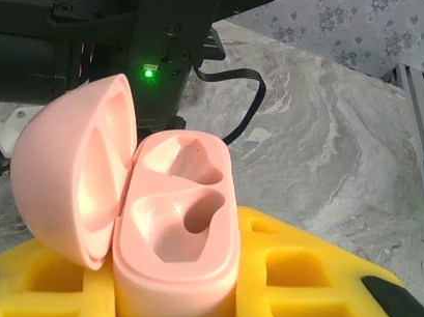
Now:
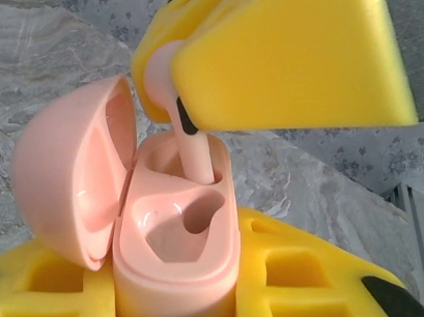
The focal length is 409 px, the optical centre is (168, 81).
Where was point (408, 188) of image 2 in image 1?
[406, 67]
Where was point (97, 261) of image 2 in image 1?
on the gripper
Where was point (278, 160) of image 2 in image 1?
[276, 61]
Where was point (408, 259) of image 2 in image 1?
[406, 129]
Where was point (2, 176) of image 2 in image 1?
hidden
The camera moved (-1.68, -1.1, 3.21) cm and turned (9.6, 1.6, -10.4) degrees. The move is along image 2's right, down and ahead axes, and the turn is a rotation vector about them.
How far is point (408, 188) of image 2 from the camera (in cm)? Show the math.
In image 1: (406, 67)
Lens distortion: small
With the camera's turn undone = (406, 67) rotated by (-9.6, -1.6, 10.4) degrees = (387, 178)
Disparity in x = 387 - 408 = -21 px
Pixels from centre = 387 - 168 = 219 px
Depth = (focal length * move right - pixels from centre * move ahead) / disparity = (409 * (-1.68) - 219 * 3.21) / (-21) = (-687.12 - 702.99) / (-21) = -1390.11 / (-21) = 66.2 cm
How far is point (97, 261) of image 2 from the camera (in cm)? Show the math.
In image 1: it moves with the camera, so can't triangulate
Depth ≈ 6.2 cm
